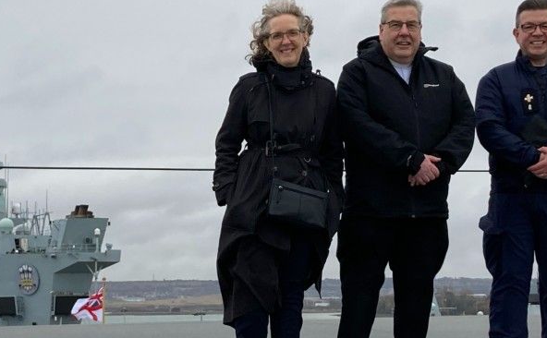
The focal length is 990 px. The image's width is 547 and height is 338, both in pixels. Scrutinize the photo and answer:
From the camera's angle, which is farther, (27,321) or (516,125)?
(27,321)

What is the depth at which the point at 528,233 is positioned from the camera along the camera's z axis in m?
3.34

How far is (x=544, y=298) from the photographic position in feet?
11.1

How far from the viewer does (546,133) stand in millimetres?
3305

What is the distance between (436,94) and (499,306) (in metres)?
0.75

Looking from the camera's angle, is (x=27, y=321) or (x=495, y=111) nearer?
(x=495, y=111)

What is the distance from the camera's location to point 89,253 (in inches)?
1203

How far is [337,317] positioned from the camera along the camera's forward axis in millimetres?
6507

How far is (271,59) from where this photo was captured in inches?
127

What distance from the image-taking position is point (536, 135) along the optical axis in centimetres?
331

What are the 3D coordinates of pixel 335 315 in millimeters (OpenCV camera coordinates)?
(425, 999, 6741)

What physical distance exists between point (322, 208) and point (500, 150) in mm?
659

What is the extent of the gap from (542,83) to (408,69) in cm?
47

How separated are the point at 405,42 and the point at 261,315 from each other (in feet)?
3.33

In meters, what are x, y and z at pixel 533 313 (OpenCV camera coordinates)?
(1.97, 1.10, 7.56)

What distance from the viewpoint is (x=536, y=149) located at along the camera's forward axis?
324cm

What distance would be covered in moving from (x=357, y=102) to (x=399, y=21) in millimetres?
312

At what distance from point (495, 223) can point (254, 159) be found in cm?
88

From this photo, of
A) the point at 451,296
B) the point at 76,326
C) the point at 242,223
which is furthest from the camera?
the point at 451,296

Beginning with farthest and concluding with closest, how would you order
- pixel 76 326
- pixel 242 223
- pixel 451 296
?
pixel 451 296, pixel 76 326, pixel 242 223

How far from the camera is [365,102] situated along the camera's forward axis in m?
3.25

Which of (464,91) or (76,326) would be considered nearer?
(464,91)

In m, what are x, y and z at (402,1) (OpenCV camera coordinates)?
(0.43, -0.55, 3.30)
